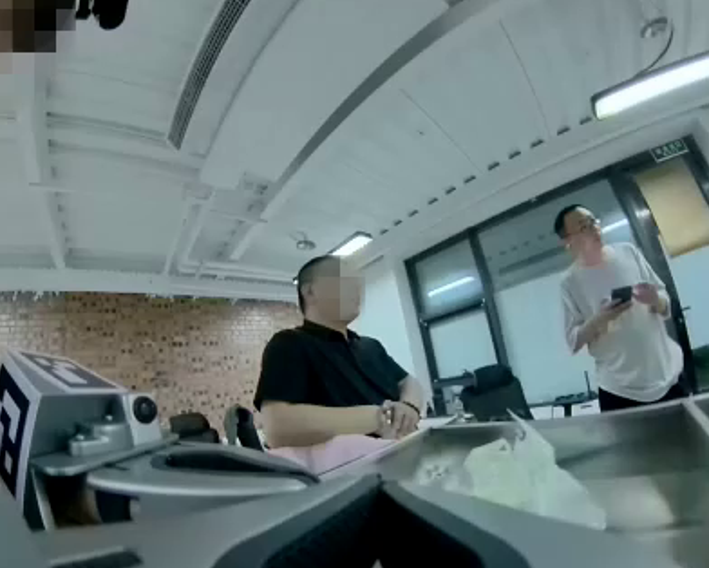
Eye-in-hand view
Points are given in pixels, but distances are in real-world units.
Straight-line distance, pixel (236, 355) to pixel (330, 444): 2.86 m.
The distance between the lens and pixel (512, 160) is 2.32 m.
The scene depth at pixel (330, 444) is 0.49 m.
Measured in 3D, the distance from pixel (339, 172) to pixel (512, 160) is 1.62 m.
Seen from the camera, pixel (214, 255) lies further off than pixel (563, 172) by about 0.87 m.
